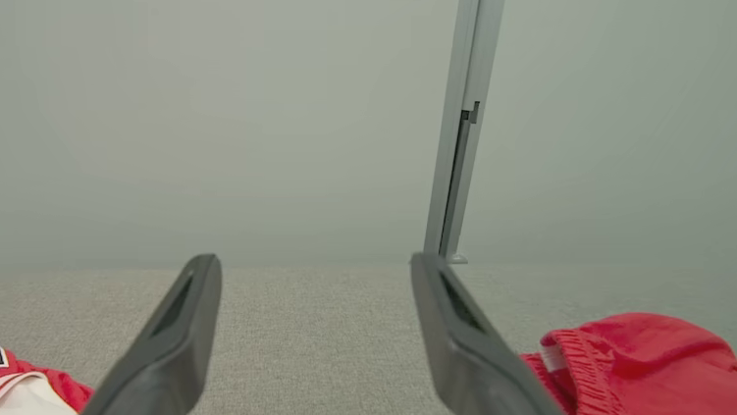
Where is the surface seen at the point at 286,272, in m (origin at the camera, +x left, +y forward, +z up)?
(0.083, 0.477, -0.066)

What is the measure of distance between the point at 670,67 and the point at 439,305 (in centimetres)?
88.9

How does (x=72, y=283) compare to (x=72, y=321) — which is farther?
(x=72, y=283)

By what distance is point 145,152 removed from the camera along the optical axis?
66.5 cm

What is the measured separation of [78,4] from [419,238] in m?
0.598

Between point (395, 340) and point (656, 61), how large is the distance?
2.288 feet

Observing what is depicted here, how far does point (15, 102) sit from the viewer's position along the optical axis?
0.604 metres

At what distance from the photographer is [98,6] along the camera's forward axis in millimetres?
593

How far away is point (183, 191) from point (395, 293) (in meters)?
0.408

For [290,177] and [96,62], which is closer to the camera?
[96,62]

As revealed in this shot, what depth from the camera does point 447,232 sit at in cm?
84.1

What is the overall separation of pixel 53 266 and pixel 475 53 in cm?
71.1

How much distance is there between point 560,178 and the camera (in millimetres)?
842

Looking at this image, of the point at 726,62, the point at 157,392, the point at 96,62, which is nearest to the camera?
the point at 157,392

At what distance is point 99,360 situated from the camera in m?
0.307

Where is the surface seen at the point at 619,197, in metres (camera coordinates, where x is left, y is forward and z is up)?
(-0.436, 0.875, 0.016)

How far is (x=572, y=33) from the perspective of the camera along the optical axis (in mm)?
761

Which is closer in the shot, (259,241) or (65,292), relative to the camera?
(65,292)

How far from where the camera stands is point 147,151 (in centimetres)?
66.6

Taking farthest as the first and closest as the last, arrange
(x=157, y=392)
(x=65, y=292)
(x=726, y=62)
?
(x=726, y=62) > (x=65, y=292) > (x=157, y=392)

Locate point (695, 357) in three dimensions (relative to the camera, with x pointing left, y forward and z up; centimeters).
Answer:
(-20.5, 31.1, -9.5)

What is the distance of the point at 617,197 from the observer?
2.869 ft

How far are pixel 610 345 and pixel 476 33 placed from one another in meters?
0.561
